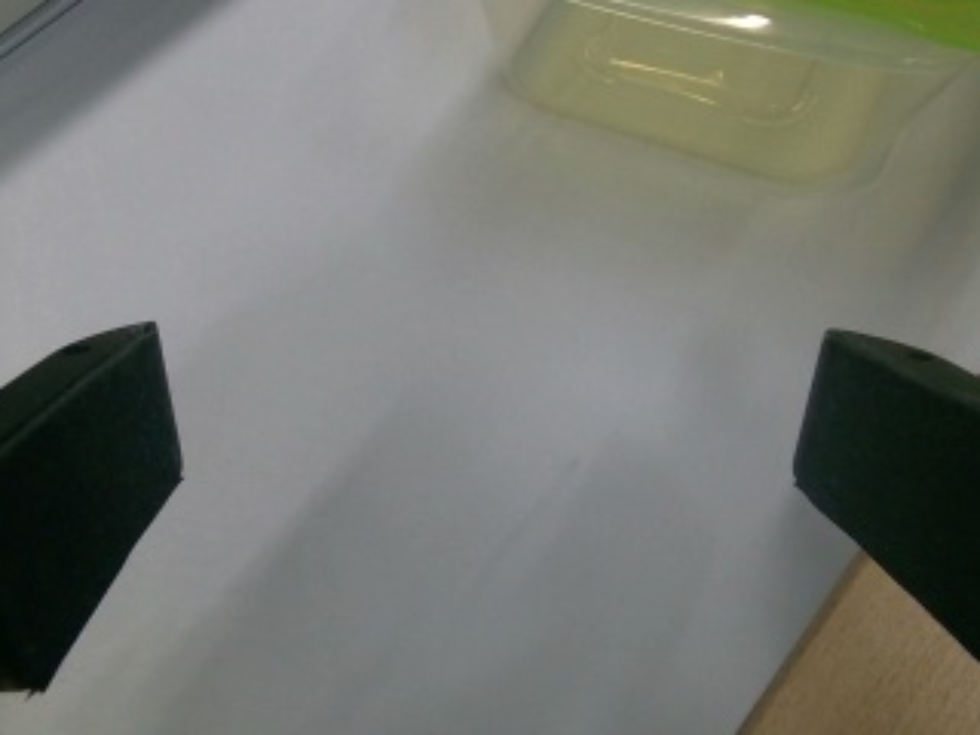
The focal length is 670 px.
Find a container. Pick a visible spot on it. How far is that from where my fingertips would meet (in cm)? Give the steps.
Where the fingertips would meet: at (500, 379), depth ~ 11.2 cm
Container: at (693, 93), depth ~ 15.6 cm
Ahead = object depth - fingertip depth = 15.6 - 11.2 = 4.4 cm
Right of the fingertips ~ 5.0 cm
Down from the fingertips ~ -6.7 cm
Straight-line distance = sqrt(ahead**2 + right**2 + down**2) = sqrt(4.4**2 + 5.0**2 + (-6.7)**2) = 9.4 cm
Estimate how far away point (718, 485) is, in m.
0.117
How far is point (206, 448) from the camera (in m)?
0.133
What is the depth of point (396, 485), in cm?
12.5
